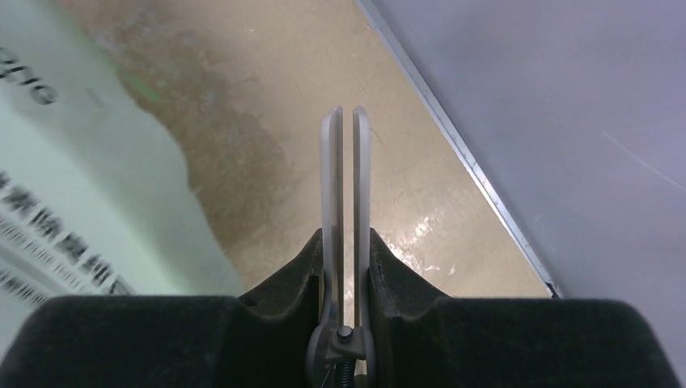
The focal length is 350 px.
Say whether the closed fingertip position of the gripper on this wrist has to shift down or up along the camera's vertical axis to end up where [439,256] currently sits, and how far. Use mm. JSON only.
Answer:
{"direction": "down", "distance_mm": 30}

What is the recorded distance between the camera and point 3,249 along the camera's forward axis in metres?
0.135

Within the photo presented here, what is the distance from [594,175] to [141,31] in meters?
0.303

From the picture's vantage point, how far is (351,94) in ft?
0.841

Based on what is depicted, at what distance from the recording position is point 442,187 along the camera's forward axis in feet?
0.905

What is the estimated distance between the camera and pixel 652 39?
0.142 metres

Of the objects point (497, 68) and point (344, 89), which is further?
point (344, 89)

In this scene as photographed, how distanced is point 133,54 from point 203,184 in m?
0.096

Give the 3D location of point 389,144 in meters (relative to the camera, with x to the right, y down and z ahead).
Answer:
(0.030, -0.042, 0.264)

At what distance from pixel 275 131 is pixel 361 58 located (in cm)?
8.2

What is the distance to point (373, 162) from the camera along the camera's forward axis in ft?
0.862

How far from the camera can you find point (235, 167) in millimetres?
249

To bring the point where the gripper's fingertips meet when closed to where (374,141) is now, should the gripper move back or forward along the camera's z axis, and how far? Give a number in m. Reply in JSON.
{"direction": "forward", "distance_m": 0.112}

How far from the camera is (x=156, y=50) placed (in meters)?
0.233

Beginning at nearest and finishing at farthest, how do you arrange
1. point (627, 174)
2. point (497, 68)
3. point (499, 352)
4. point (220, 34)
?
point (499, 352) < point (627, 174) < point (497, 68) < point (220, 34)

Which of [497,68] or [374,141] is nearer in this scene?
[497,68]

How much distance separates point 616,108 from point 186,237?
0.213 meters

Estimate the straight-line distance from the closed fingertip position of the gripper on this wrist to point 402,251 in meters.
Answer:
0.136

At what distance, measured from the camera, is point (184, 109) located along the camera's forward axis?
240 mm

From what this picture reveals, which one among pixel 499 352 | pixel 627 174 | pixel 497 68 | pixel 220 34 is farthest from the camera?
pixel 220 34

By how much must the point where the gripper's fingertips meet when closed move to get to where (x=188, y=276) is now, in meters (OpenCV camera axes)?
(-0.068, 0.018, 0.000)

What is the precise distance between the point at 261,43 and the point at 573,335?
0.256m

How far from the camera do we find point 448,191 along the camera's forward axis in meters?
0.277

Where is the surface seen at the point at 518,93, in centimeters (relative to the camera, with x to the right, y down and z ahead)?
(10.4, -6.6, 21.5)

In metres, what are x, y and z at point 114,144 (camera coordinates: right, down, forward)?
(-0.095, -0.023, 0.141)

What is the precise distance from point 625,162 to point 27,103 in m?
0.274

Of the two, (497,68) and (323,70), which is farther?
(323,70)
